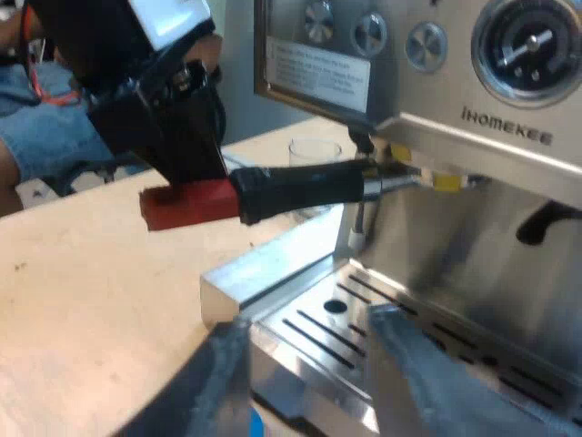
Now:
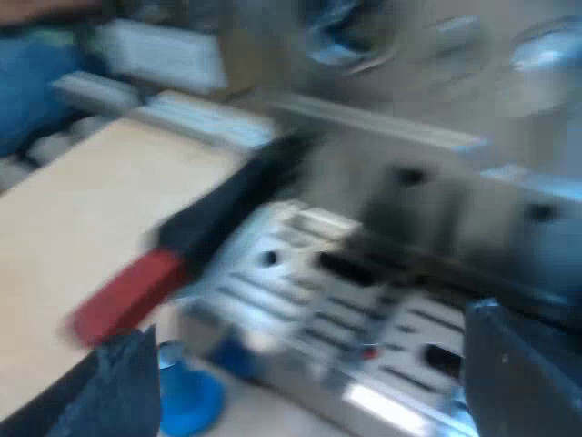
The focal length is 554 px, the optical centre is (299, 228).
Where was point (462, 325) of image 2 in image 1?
[529, 414]
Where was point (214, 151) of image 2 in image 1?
hidden
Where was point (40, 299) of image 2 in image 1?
[80, 301]
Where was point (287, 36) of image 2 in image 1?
[471, 64]
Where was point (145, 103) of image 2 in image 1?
hidden
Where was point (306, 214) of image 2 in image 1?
[371, 275]
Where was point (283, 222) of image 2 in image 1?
[348, 278]
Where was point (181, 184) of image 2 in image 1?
[238, 229]
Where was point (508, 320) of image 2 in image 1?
on the gripper
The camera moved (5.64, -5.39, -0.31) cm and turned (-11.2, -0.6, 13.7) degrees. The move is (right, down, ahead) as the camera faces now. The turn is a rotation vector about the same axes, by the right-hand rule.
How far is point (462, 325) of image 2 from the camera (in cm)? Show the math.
In image 1: (529, 414)
Lens distortion: small
Without the rotation = (529, 414) rotated by (11.2, 0.6, -13.7) degrees = (551, 244)
Shift in x = 551 − 462 = 89 px
Pixels from centre = 551 − 299 = 252 px
Depth = (focal length × move right − pixels from centre × move ahead) ÷ shift = (554 × 5.64 − 252 × (-0.31)) ÷ 89 = (3124.56 − (-78.12)) ÷ 89 = 3202.68 ÷ 89 = 36.0 cm
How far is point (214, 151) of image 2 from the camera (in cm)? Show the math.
In image 1: hidden, so can't triangulate
Depth by eye ≈ 65.0 cm
